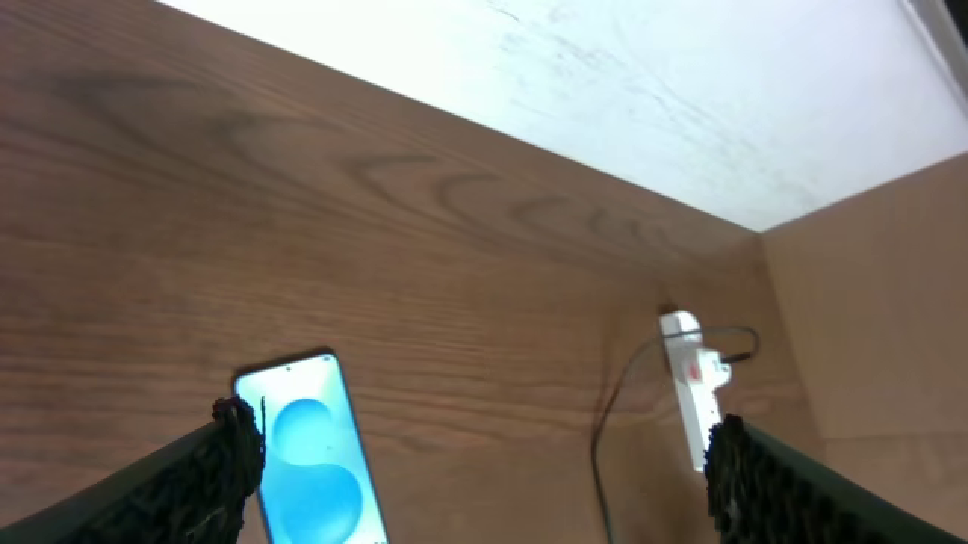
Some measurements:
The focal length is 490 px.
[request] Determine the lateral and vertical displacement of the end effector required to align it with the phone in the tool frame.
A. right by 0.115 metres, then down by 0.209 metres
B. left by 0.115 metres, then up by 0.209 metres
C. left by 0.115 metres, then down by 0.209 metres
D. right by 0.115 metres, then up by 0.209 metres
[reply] C. left by 0.115 metres, then down by 0.209 metres
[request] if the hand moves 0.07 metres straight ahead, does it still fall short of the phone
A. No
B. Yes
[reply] B. Yes
